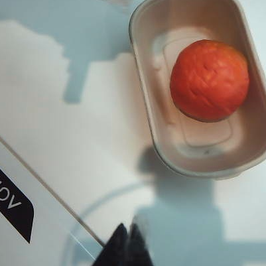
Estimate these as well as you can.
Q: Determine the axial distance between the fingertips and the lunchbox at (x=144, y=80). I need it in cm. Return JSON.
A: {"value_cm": 19.6}
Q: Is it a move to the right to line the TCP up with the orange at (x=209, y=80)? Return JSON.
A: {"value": true}
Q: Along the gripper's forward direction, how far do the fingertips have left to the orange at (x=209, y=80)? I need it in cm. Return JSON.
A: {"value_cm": 17.3}
